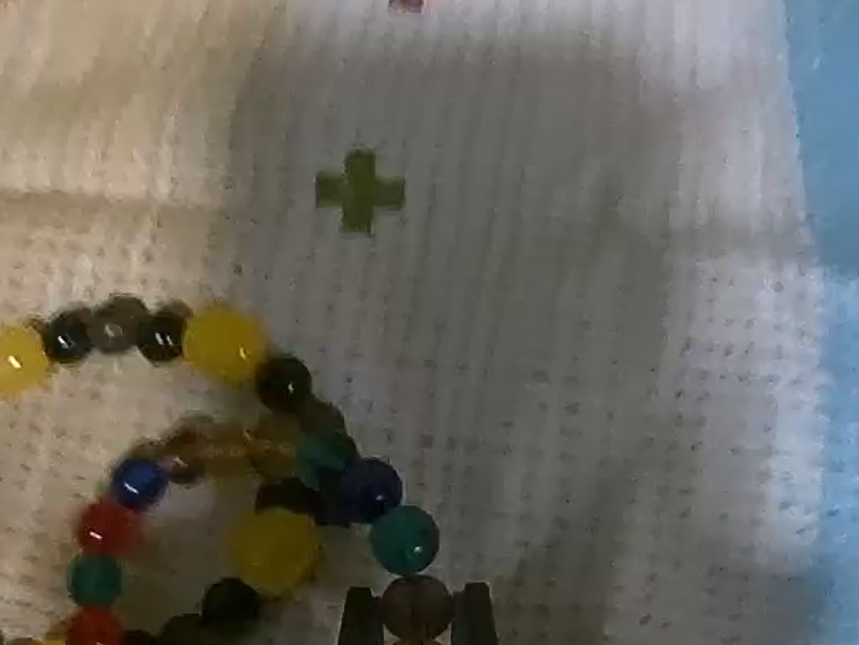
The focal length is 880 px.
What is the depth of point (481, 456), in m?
0.142
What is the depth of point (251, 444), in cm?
14.3
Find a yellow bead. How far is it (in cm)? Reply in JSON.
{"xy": [278, 548], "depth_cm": 13.7}
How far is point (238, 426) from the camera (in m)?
0.144
